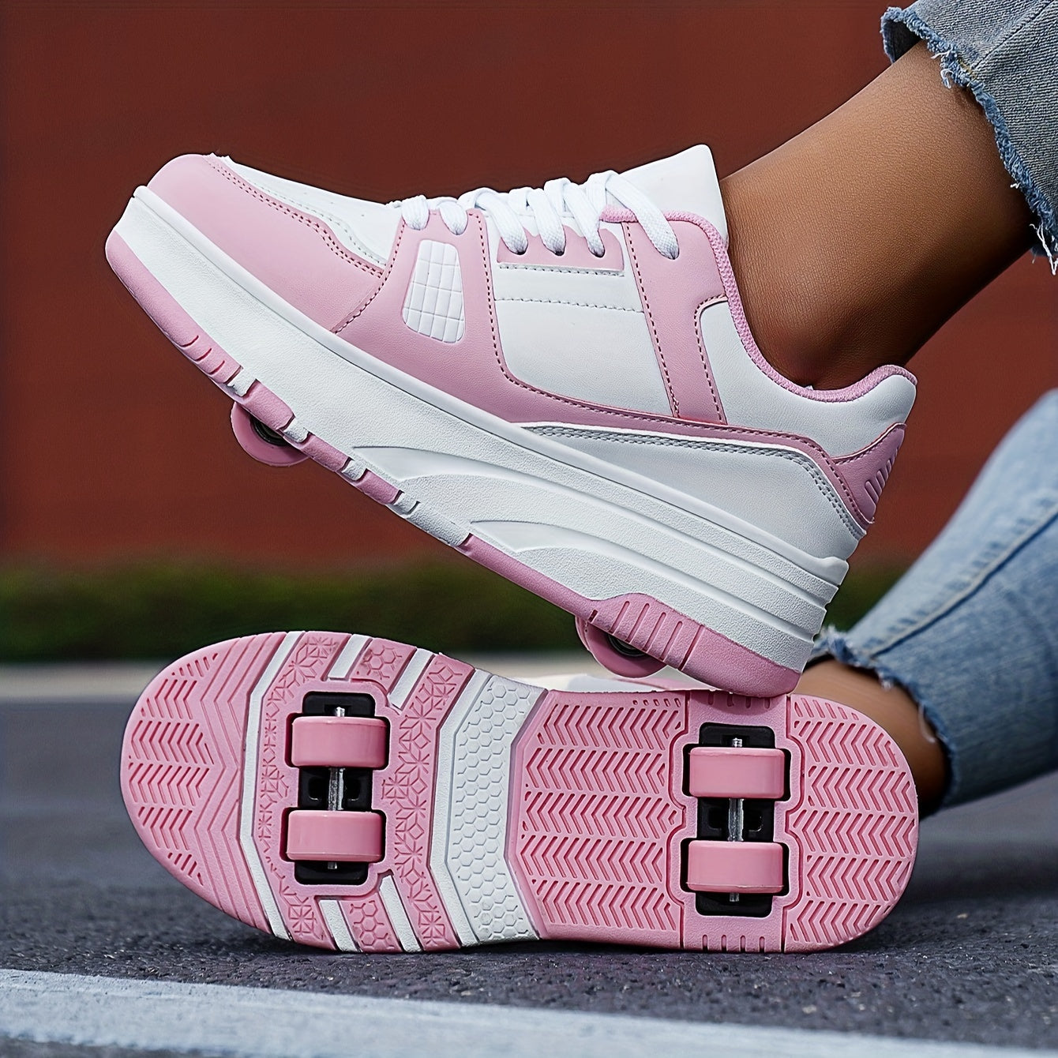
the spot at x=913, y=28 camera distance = 62.9 centimeters.
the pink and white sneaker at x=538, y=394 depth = 64.4 centimeters.
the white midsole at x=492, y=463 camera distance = 64.5 centimeters.
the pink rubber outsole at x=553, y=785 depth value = 64.8 centimeters.
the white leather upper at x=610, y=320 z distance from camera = 64.6 centimeters.
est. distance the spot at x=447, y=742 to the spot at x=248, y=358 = 13.9 centimeters.
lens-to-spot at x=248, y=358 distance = 63.9 centimeters.
